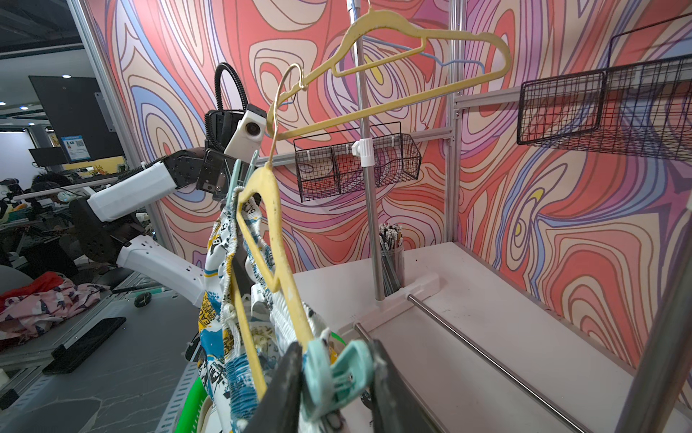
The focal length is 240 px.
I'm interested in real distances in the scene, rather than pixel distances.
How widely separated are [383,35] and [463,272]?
705mm

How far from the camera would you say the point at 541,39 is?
1.740 ft

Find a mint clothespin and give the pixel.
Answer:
(323, 381)

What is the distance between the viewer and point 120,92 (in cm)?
68.6

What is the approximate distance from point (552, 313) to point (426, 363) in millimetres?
327

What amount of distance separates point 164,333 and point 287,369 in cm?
78.4

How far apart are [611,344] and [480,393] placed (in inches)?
11.87

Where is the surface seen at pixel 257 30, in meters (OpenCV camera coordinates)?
(-0.216, -0.491, 0.686)

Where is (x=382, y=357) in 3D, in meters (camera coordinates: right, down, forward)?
(0.016, 0.045, 0.082)

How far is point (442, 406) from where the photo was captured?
1.338ft

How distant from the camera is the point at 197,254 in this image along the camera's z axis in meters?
0.863

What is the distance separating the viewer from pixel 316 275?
82.0cm

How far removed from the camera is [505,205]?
68.8cm

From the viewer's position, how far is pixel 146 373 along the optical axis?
0.550 m

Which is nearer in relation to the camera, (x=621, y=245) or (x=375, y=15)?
(x=375, y=15)

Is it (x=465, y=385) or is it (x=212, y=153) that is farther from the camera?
(x=465, y=385)

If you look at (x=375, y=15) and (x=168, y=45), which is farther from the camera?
(x=168, y=45)

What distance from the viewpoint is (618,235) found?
0.447 metres
